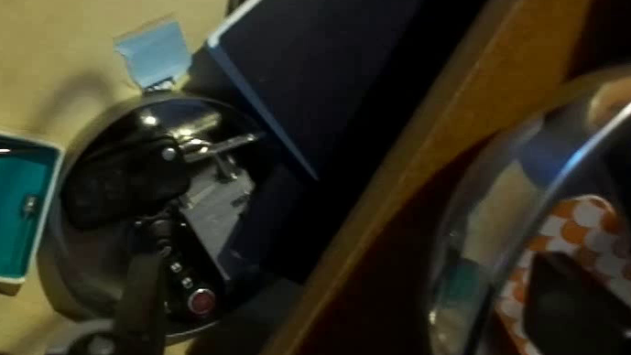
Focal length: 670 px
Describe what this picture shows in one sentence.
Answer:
A shiny round bowl holding keys and a dark key fob with a red button sits beside a dark flat object and a teal-lined box, with a wooden edge and another shiny rounded object to the right.
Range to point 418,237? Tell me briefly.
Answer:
Looks like 25.6 cm.
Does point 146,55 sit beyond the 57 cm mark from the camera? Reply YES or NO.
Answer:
NO
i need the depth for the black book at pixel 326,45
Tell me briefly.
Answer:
The black book at pixel 326,45 sits about 32.6 cm away.
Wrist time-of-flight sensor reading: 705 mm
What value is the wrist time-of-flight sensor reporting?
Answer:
The wrist time-of-flight sensor is reporting 705 mm.
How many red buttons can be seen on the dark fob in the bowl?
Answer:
One red button.
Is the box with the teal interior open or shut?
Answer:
The box is open.
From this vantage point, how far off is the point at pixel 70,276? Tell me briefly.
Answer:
Roughly 33.1 cm.
